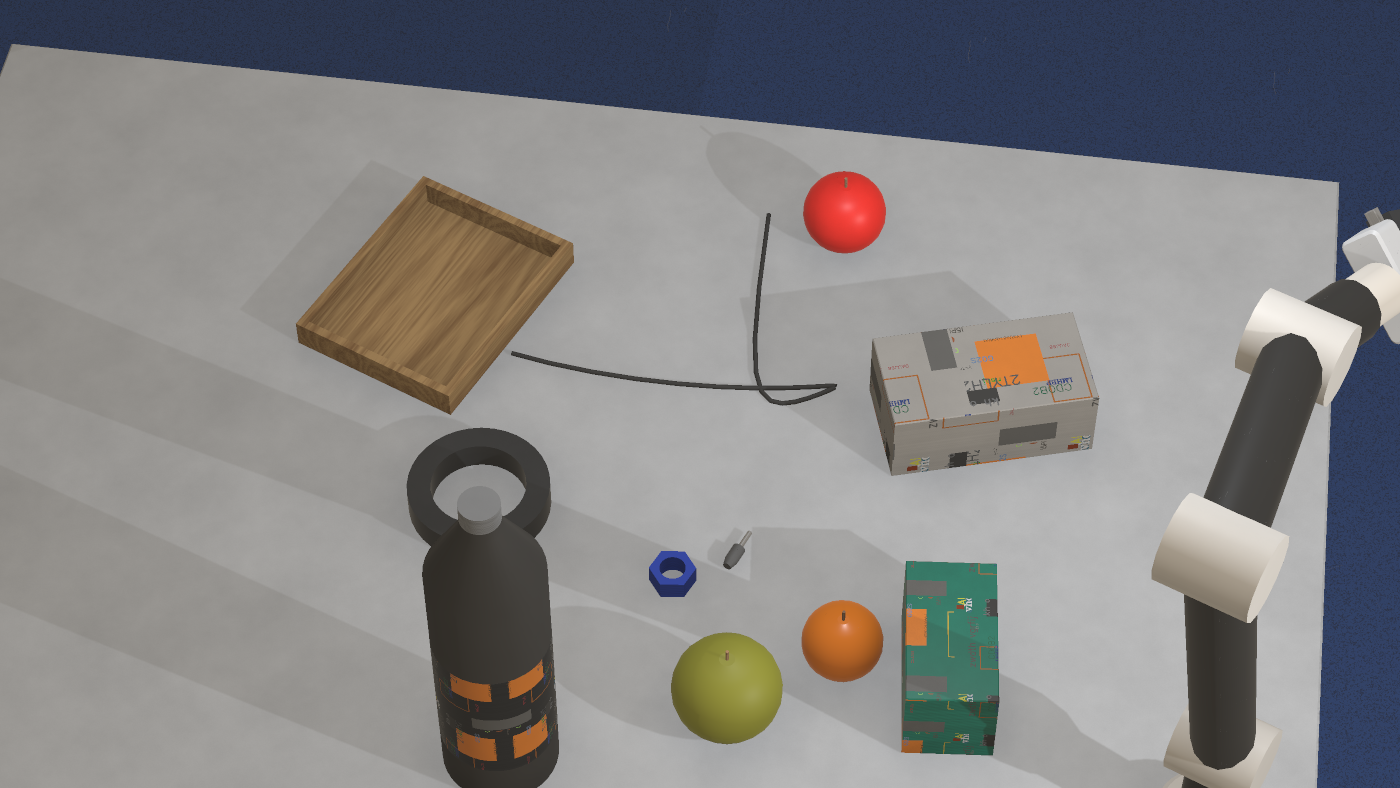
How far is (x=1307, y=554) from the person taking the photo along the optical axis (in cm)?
266.5

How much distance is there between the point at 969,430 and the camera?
2.683 meters

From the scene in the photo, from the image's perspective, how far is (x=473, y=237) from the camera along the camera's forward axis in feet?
9.414

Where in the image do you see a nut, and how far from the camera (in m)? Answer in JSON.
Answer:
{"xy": [672, 563], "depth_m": 2.650}

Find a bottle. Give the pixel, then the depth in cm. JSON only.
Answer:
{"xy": [491, 648], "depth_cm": 237.0}

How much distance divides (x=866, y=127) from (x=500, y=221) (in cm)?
99.7

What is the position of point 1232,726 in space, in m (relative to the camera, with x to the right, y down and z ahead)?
(0.362, 0.226, 2.300)

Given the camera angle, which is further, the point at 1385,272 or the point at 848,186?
the point at 848,186

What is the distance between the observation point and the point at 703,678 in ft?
8.223

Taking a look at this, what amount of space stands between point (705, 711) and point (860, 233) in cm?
50.2

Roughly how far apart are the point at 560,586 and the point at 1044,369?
1.386ft

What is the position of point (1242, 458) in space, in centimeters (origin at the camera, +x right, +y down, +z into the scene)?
(34.1, 4.1, 212.5)

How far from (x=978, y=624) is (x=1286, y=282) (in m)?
0.495

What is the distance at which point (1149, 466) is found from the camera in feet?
8.922

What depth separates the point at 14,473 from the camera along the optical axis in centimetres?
271.8

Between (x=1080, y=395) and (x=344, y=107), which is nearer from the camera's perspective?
(x=1080, y=395)

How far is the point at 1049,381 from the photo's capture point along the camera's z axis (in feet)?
8.819

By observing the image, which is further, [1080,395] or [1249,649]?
[1080,395]

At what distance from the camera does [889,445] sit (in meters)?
2.702
